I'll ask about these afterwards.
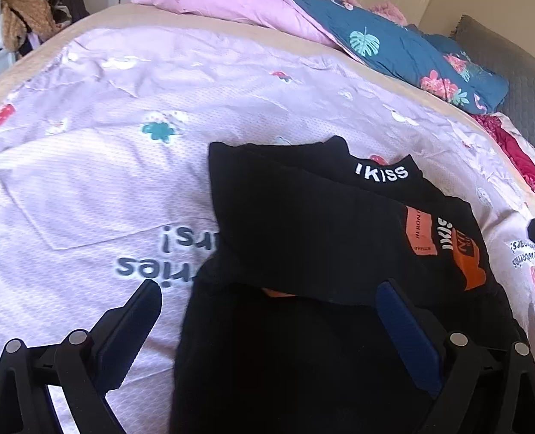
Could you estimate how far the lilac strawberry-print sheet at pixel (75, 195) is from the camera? 7.9 in.
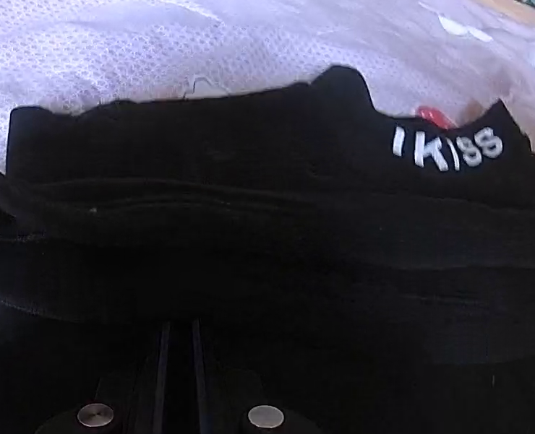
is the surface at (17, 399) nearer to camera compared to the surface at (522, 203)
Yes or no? Yes.
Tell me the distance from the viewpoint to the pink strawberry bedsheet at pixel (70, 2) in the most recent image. 9.6 in.
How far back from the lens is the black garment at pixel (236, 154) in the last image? 7.3 in.
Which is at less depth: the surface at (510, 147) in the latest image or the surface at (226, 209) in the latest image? The surface at (226, 209) in the latest image.
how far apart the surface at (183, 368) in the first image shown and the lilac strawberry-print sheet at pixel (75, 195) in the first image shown 7.2 in.
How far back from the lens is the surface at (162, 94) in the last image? 8.2 in.
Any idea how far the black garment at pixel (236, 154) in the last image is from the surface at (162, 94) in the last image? 2.2 in.
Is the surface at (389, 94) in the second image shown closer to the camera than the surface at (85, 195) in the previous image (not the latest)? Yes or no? No.
